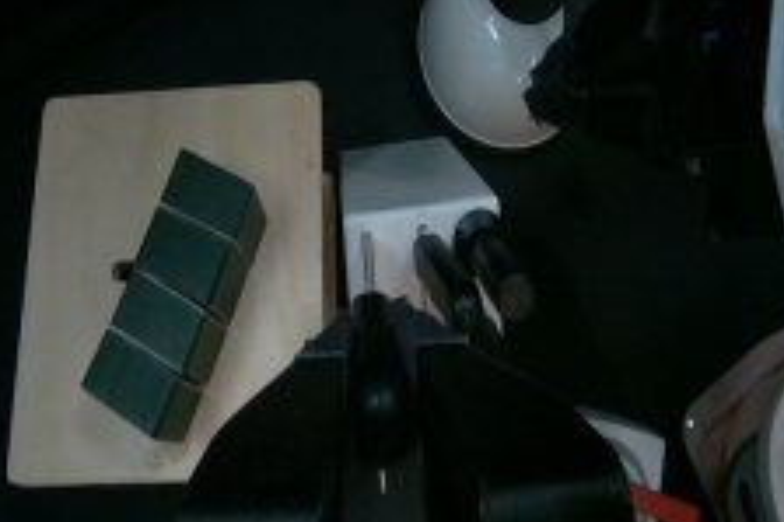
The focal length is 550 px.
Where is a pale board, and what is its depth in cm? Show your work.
Location: (82, 180)
Endpoints: (26, 283), (320, 283)
Span in pixels = 320 - 26 = 294 px
True span ~ 14.4 cm
Depth = focal length * true span / span in pixels = 550 * 14.4 / 294 = 26.9 cm
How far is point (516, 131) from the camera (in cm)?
35.5
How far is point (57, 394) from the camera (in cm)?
25.3
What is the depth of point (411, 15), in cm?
41.3
